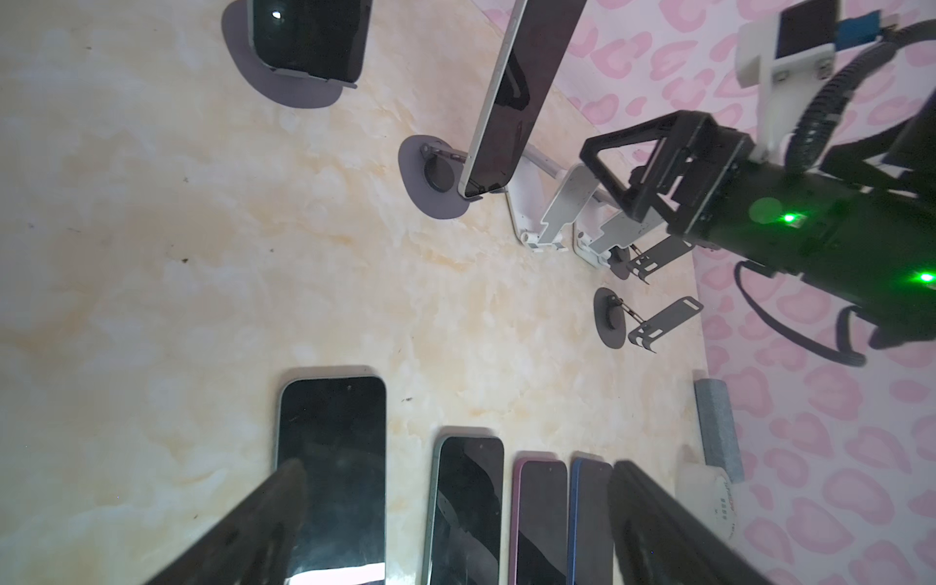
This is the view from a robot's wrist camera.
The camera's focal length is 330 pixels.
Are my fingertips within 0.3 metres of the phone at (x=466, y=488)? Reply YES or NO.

YES

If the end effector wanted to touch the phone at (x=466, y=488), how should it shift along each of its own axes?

right 0.007 metres; down 0.167 metres; forward 0.108 metres

